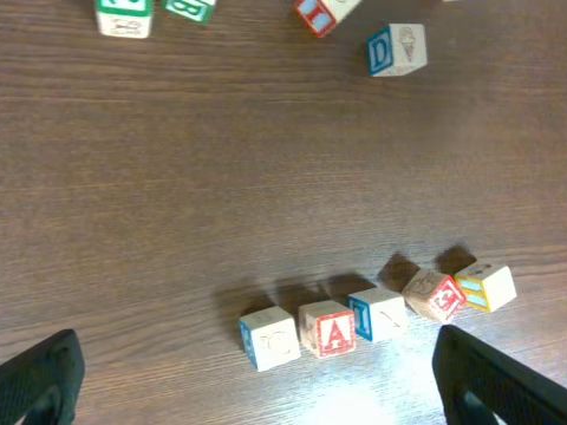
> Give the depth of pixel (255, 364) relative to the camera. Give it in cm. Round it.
26 cm
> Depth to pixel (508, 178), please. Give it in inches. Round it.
15 in
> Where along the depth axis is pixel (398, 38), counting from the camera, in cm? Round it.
29 cm
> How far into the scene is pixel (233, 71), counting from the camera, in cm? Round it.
27 cm
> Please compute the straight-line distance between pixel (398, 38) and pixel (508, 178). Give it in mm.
182 mm
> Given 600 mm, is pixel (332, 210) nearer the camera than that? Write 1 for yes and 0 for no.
1
